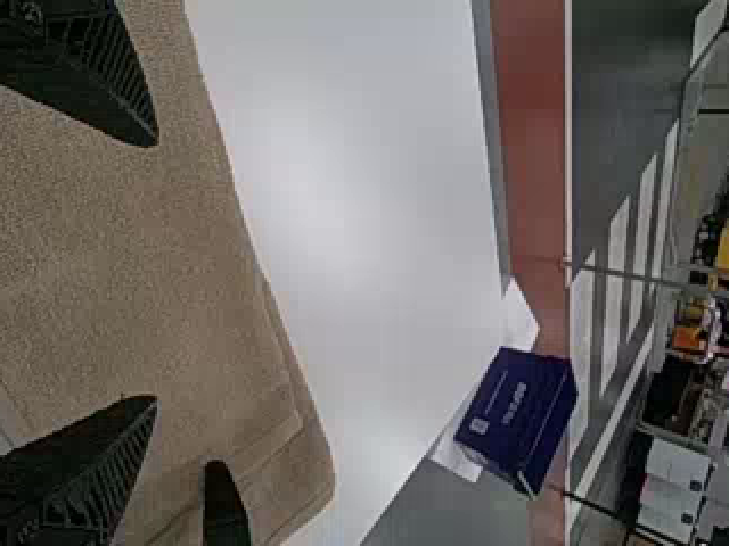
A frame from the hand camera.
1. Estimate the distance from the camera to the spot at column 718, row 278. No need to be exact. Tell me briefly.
Looks like 8.1 metres.
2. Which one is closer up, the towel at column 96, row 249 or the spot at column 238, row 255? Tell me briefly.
The towel at column 96, row 249, I think.
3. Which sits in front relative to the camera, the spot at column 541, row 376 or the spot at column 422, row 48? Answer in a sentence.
It looks like the spot at column 422, row 48 is nearer.
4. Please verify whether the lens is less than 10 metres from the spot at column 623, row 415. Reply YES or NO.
YES
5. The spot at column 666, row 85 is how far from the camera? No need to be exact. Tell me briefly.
5.0 metres from the camera.
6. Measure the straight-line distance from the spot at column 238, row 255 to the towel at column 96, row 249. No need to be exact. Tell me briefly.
About 0.1 metres.
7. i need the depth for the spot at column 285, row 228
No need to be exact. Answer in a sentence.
The camera is 0.4 metres from the spot at column 285, row 228.
